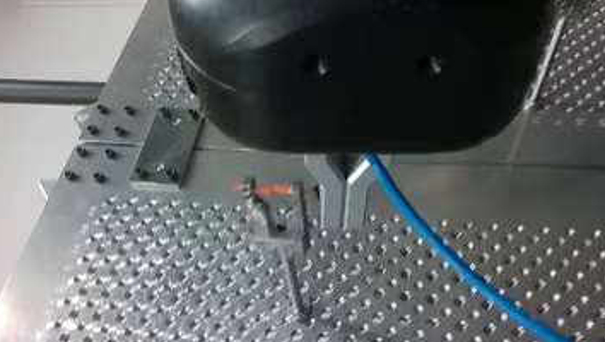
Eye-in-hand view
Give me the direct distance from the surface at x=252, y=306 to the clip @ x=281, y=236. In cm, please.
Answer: Approximately 13 centimeters.
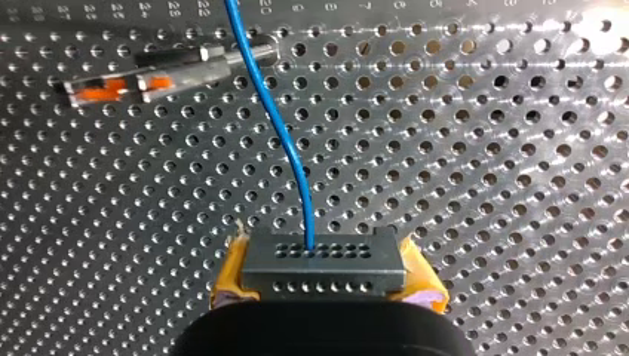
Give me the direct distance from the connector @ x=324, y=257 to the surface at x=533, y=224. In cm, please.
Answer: Approximately 22 centimeters.
